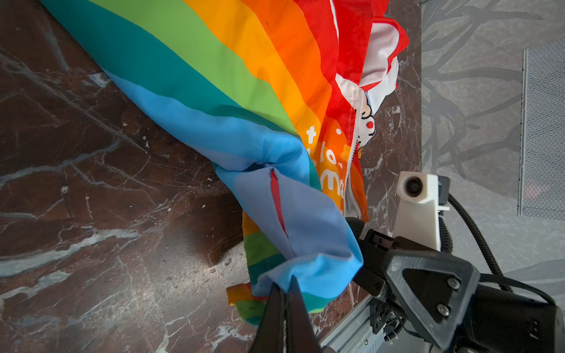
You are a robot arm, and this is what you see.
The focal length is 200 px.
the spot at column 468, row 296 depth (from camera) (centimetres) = 15.8
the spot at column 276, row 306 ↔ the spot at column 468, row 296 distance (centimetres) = 18.1
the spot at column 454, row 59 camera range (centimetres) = 59.3
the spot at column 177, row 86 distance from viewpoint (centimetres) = 15.9
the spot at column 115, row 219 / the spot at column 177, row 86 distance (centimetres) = 11.1
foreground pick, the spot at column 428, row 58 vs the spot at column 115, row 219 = spot at column 115, row 219
